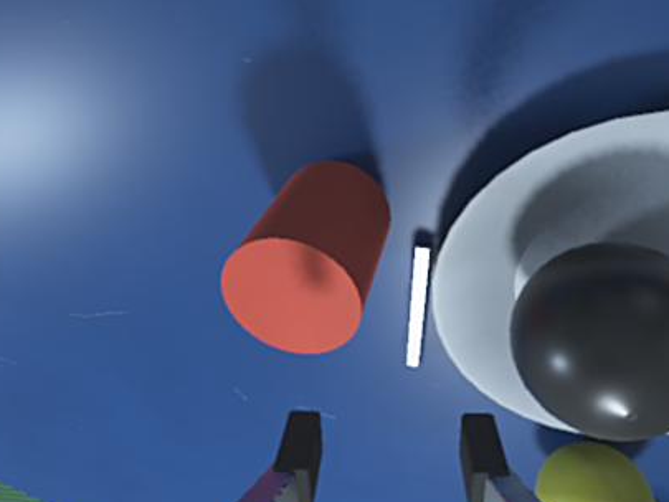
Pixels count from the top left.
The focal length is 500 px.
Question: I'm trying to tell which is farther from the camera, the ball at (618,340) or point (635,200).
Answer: Point (635,200) is deeper.

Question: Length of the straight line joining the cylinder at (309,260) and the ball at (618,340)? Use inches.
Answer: Roughly 3.6 inches.

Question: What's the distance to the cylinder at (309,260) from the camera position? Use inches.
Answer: It's about 6.0 inches away.

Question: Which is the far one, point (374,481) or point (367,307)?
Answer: It's point (374,481).

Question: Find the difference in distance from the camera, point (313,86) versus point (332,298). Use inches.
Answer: Looks like 1.0 inches.

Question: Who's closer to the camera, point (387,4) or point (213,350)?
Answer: I'd say point (387,4).

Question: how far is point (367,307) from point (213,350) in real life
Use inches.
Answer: Best guess: 3.9 inches.

